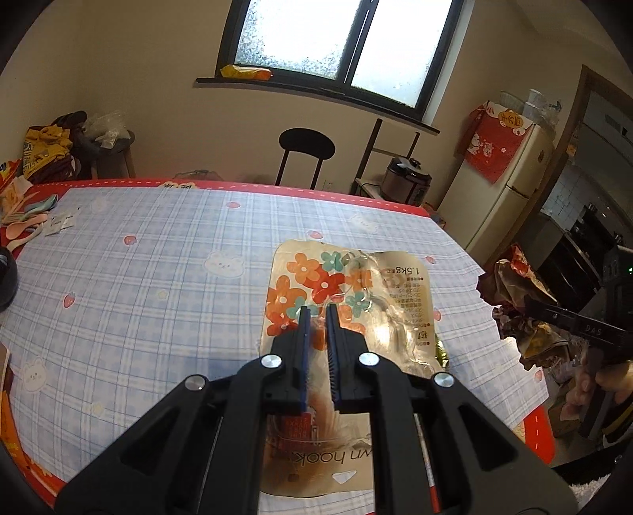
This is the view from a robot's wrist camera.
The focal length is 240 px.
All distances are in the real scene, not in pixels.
distance the point at [181, 282] to the point at [304, 48]: 135 cm
the point at [220, 198] distance to camera: 49 cm
the point at [304, 48] or the point at [459, 399] farther away: The point at [304, 48]
the point at [288, 247] depth from viewpoint: 16 cm
point-to-point distance the point at [220, 198]–the point at [288, 247]: 40 cm
the point at [360, 365] vs the point at [340, 155] nearer: The point at [360, 365]
camera range to the point at [181, 282]: 32 cm
